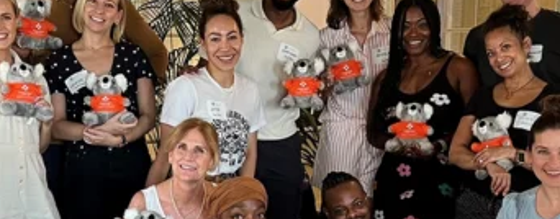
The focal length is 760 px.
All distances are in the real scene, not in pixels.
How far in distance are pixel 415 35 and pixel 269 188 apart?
2.87ft

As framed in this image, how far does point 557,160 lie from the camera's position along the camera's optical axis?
7.37 ft

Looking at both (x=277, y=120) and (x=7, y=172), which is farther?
(x=277, y=120)

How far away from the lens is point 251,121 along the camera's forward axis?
9.72 feet

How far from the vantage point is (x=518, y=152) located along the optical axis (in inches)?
106

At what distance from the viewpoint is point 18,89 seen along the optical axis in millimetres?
2590

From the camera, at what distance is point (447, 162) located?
3063mm

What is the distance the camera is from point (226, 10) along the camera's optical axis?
289 centimetres

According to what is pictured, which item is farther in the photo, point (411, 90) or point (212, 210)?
point (411, 90)

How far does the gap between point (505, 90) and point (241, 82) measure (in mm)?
1000

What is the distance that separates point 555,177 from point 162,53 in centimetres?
189

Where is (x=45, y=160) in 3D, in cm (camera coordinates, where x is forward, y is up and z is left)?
(320, -22, 99)

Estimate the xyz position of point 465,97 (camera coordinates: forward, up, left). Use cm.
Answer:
(304, 5, -74)

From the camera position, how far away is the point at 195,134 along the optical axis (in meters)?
2.53

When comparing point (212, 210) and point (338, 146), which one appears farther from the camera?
point (338, 146)

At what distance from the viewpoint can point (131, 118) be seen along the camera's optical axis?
287cm

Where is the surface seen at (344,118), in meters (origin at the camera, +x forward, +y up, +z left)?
(3.24, -0.04, -0.28)

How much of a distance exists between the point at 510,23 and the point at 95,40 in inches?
61.1

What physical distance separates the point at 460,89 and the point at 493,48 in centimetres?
31

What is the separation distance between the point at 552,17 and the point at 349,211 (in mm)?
1295

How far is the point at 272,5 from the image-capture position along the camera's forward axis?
323 centimetres
